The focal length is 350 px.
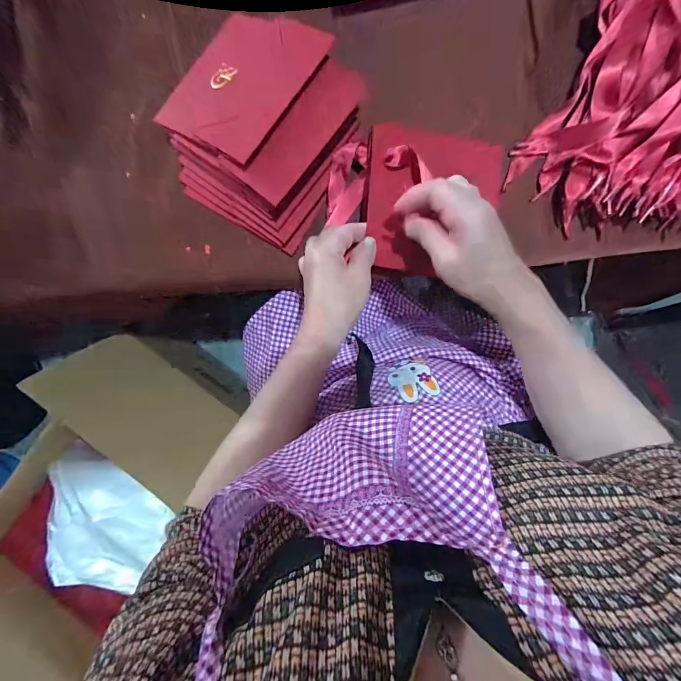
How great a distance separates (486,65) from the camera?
1.307ft

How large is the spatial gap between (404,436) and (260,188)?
25.3 centimetres

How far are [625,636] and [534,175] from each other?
0.38m

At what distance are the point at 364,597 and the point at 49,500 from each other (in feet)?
2.81

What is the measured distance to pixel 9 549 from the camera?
28.13 inches

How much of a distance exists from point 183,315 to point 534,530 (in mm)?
827

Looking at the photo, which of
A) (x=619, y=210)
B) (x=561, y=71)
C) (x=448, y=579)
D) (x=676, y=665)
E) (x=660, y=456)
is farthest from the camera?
(x=561, y=71)

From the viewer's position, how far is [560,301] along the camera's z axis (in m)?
0.82

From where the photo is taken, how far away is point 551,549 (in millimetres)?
175

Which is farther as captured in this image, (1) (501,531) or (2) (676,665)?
(1) (501,531)

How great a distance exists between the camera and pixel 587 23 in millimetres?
371

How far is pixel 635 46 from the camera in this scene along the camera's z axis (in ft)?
1.09

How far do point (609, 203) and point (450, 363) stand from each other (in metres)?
0.21

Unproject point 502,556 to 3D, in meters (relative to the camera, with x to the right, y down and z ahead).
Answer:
(0.080, 0.106, 0.166)

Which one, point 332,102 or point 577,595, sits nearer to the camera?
point 577,595

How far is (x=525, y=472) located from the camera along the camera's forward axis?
0.22 metres

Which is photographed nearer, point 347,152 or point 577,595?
point 577,595

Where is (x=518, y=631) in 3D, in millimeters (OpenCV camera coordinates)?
(75, 122, 141)

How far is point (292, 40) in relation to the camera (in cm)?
33.3

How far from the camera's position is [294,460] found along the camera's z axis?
0.910 feet

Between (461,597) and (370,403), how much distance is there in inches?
7.28

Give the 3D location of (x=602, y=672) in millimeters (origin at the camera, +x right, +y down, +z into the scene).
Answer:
(93, 117, 118)

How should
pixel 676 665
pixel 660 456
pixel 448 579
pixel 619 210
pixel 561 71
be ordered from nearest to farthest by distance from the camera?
pixel 676 665 < pixel 448 579 < pixel 660 456 < pixel 619 210 < pixel 561 71
